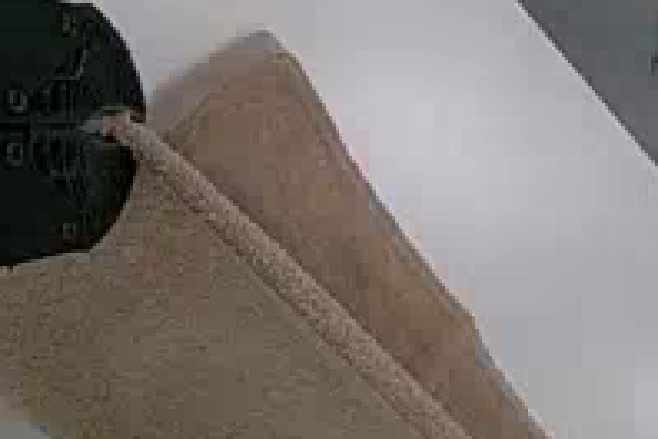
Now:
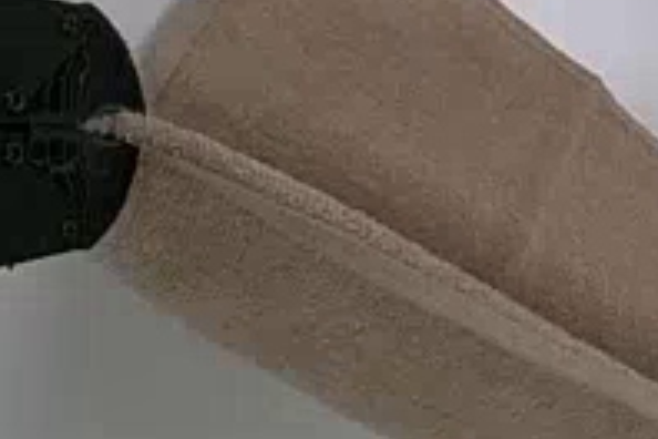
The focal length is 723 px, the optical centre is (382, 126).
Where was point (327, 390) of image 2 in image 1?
out of view
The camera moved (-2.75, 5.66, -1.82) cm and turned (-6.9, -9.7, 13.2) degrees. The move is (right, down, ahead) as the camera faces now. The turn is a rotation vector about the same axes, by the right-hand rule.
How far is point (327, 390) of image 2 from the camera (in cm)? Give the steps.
Same point in image 1: out of view, so can't triangulate
Depth by eye: about 28.5 cm
